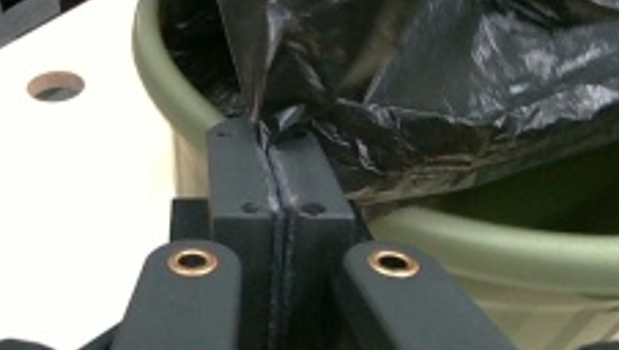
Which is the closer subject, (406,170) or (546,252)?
(406,170)

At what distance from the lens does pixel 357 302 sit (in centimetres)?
7.1

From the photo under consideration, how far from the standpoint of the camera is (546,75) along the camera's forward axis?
0.427ft

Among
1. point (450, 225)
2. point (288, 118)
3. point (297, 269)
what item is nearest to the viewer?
point (297, 269)

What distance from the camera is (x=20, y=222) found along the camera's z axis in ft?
1.199

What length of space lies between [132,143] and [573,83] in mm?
366

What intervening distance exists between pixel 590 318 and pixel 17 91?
44.8 centimetres

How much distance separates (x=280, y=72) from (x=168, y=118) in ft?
0.217

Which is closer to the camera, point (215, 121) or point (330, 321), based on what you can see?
point (330, 321)

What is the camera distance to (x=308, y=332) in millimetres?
87

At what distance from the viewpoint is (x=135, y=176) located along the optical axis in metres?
0.415

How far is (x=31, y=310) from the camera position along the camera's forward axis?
1.053ft

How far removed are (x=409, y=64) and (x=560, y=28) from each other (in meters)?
0.041

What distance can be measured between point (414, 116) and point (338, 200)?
0.115ft

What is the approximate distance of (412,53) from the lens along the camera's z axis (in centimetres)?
12.8

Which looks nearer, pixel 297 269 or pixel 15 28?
pixel 297 269

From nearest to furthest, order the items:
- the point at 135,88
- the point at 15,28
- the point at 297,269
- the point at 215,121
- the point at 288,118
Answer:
the point at 297,269 < the point at 288,118 < the point at 215,121 < the point at 135,88 < the point at 15,28

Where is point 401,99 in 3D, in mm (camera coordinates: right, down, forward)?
(17, -14, 117)

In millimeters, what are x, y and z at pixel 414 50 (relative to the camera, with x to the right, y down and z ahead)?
(22, -26, 128)

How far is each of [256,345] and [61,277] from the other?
11.57 inches

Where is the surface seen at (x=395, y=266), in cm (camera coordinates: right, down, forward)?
(1.0, 1.1, 7.7)

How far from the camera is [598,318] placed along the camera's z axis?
0.169 metres

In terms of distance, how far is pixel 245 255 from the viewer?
82 millimetres
